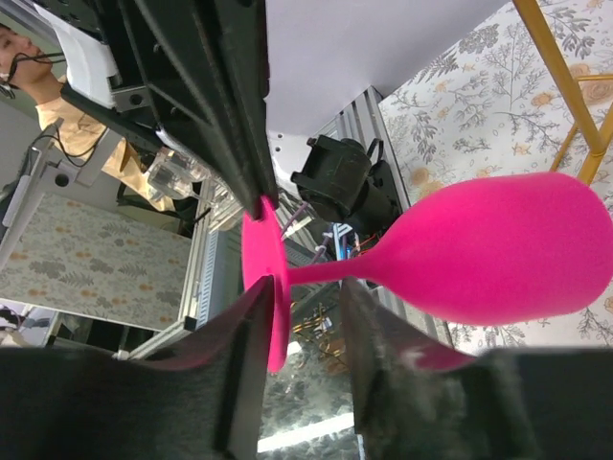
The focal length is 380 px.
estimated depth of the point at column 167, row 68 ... 16.1 cm
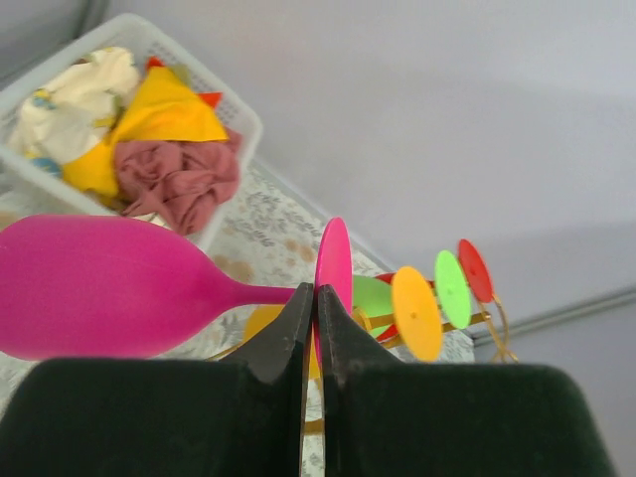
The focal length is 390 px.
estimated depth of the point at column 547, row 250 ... 86.6 cm
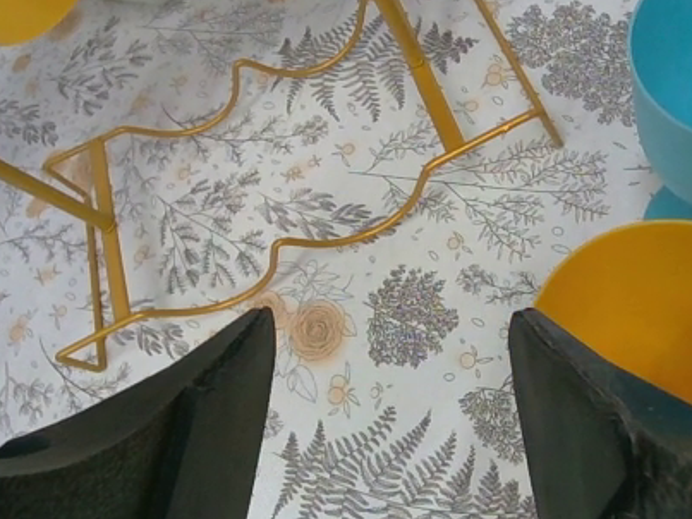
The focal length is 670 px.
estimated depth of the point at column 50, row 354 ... 50.5 cm
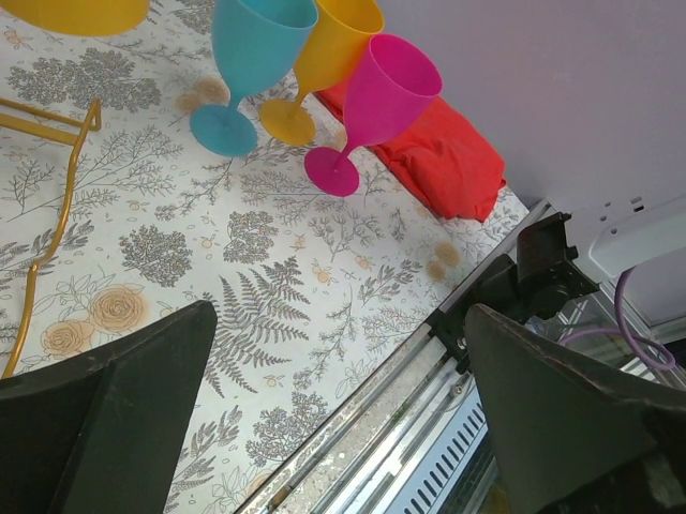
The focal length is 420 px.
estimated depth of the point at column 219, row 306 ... 37.5 cm
